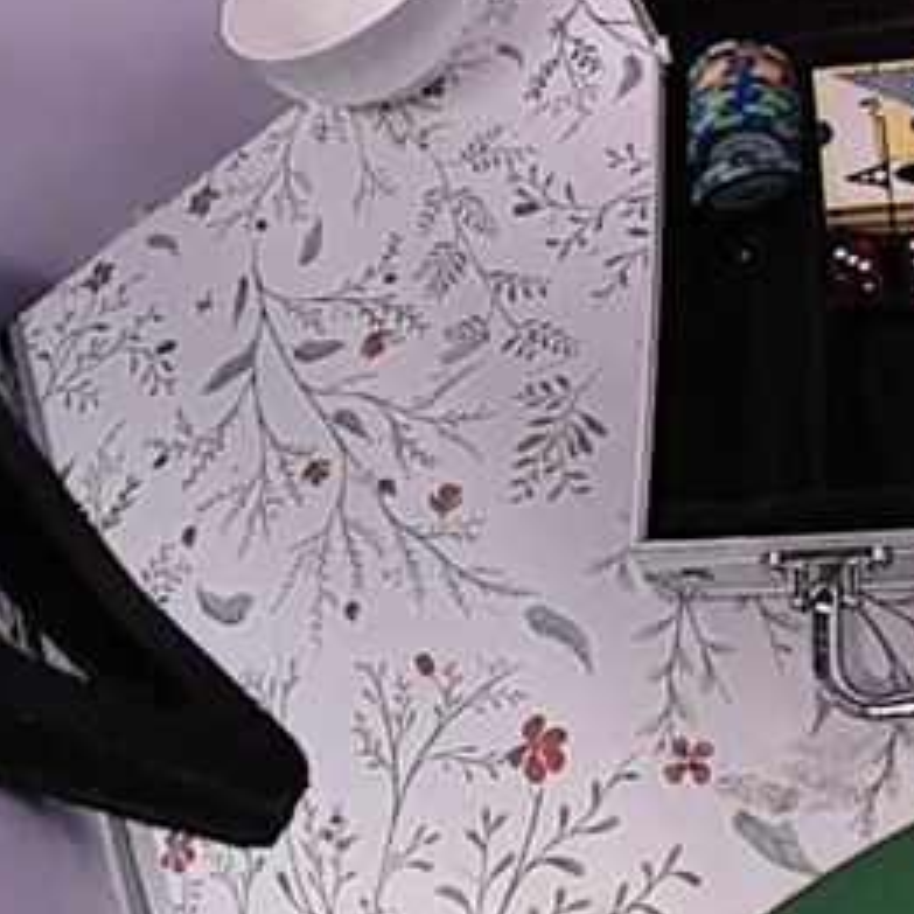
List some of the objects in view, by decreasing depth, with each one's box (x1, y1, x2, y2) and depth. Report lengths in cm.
1. poker chip: [686, 42, 805, 214], 35.8 cm
2. red dice: [830, 238, 886, 301], 33.6 cm

